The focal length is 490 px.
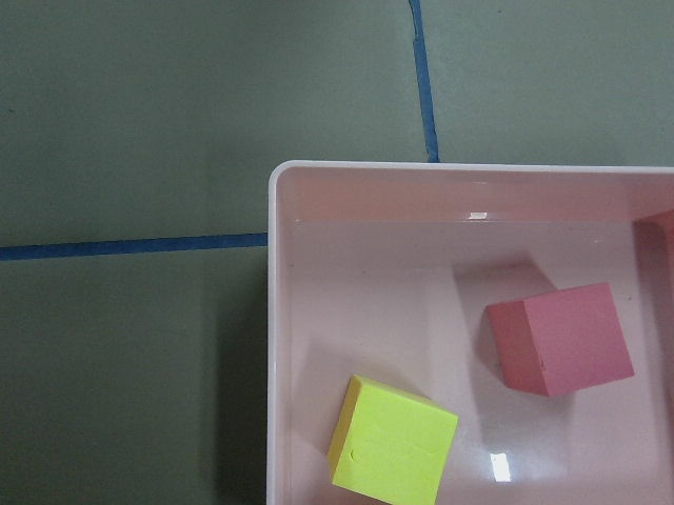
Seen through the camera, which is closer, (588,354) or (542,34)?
(588,354)

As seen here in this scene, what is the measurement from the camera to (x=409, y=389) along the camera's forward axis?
1.180 ft

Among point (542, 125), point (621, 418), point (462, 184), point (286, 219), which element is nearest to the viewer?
point (462, 184)

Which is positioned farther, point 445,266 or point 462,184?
point 445,266

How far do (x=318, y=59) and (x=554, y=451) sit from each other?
354 millimetres

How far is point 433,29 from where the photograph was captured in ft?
1.347

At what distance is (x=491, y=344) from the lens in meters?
0.370

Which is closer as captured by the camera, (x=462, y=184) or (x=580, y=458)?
(x=462, y=184)

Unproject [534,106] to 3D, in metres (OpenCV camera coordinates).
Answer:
(0.164, -0.124, 0.407)

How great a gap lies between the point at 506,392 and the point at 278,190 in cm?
22.7

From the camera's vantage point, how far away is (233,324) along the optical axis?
358 millimetres

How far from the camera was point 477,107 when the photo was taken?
0.403 m

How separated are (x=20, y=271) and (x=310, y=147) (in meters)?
0.231

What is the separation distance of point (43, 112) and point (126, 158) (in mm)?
73

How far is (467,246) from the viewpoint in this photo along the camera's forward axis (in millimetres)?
380

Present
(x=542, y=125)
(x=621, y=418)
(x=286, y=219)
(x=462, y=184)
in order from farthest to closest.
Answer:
(x=542, y=125) > (x=621, y=418) > (x=286, y=219) > (x=462, y=184)

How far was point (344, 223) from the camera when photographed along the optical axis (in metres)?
0.375

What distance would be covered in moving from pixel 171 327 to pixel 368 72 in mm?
253

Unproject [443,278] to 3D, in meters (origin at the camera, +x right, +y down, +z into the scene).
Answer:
(0.081, 0.018, 0.375)

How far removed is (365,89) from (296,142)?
7.3cm

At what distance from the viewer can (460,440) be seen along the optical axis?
357mm

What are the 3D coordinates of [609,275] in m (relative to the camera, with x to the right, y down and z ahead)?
(0.215, 0.016, 0.387)

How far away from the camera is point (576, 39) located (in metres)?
0.420
